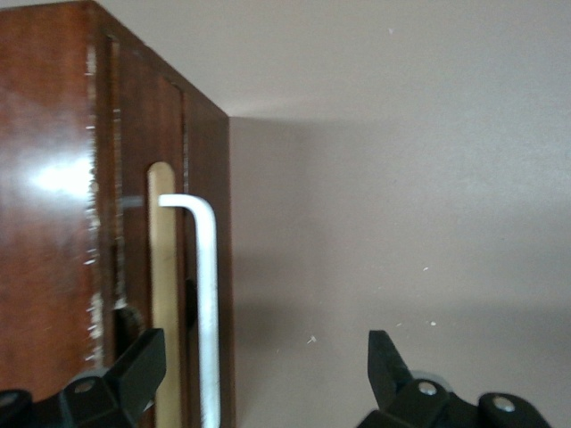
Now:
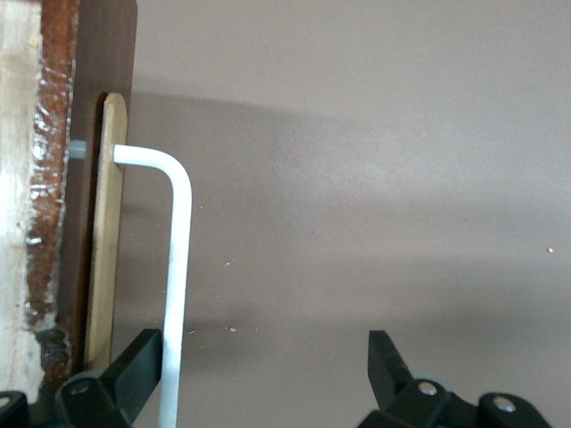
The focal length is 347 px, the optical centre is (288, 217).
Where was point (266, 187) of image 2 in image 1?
[456, 202]
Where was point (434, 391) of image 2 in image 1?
on the gripper
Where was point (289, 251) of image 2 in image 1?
[480, 255]
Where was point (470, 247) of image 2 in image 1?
out of view
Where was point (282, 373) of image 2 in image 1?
[479, 362]
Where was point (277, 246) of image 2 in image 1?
[469, 252]
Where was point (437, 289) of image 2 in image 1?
out of view
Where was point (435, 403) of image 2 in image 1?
on the gripper
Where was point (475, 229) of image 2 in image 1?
out of view
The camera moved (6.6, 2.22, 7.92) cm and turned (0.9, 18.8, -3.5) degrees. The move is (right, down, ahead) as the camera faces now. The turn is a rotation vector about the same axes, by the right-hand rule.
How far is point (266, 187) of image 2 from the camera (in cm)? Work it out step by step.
Match in image 1: (456, 202)
Lens distortion: small
With the camera's turn undone = (456, 202) rotated by (-0.9, -18.8, 3.5) degrees = (331, 215)
Shift in x = 331 - 266 = 65 px
Pixels from centre = 331 - 288 = 43 px
Depth = (focal length × move right - pixels from centre × move ahead) / shift = (347 × 6.6 - 43 × 7.92) / 65 = (2290.2 - 340.56) / 65 = 1949.64 / 65 = 30.0 cm
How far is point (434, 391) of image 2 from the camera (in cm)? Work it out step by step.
Match in image 1: it moves with the camera, so can't triangulate
Depth ≈ 10.2 cm
